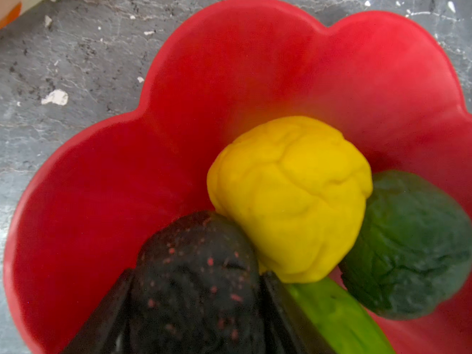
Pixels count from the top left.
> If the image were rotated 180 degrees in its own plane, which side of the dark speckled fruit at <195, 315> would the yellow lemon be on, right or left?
left
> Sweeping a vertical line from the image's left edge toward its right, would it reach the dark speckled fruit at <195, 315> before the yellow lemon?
yes
